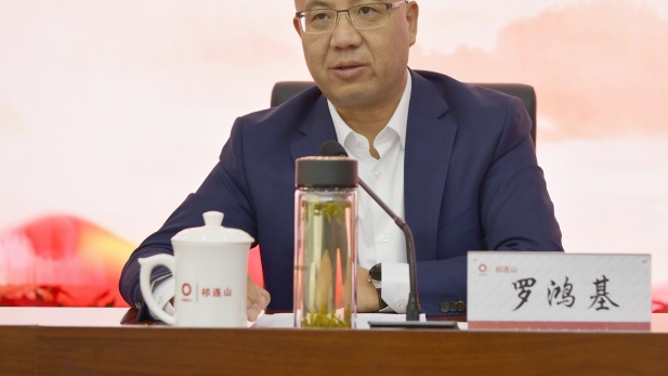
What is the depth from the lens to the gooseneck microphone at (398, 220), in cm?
166.1
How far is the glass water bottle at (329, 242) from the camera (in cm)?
153.1
